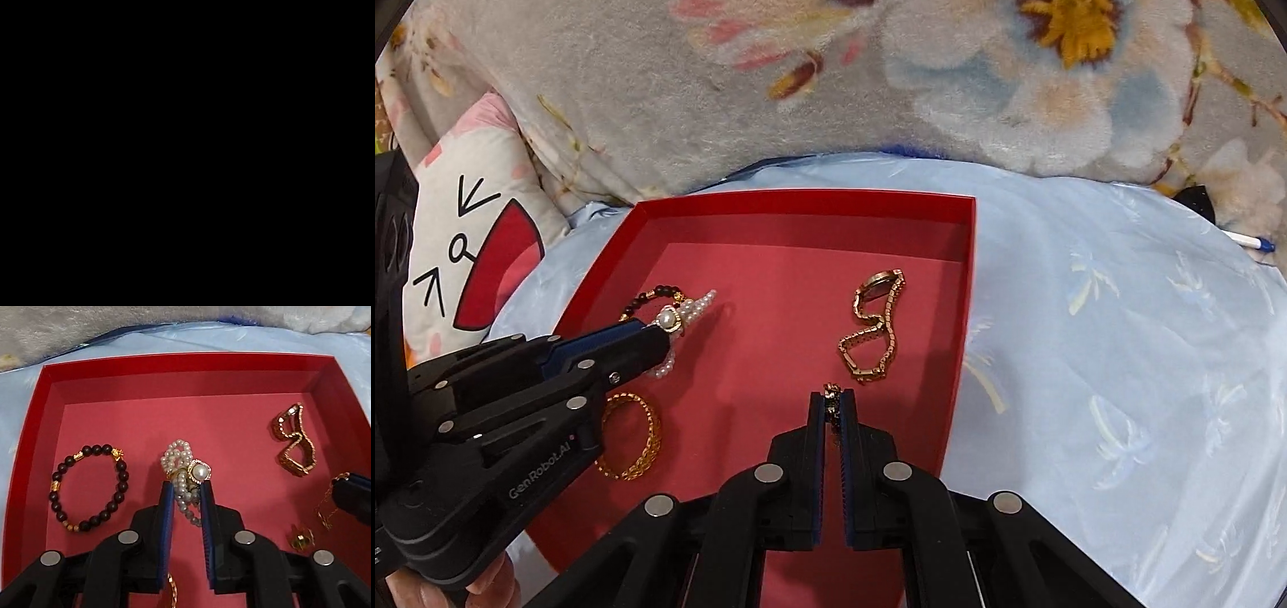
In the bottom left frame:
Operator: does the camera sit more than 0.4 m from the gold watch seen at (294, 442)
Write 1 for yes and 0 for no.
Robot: 0
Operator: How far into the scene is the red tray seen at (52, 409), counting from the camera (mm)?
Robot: 183 mm.
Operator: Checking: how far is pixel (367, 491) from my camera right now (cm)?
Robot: Roughly 11.5 cm.
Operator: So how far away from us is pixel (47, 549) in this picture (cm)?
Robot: That's 15.5 cm.
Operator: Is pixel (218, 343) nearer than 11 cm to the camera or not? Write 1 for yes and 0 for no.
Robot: 0
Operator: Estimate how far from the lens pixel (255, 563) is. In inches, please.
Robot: About 2.8 in.
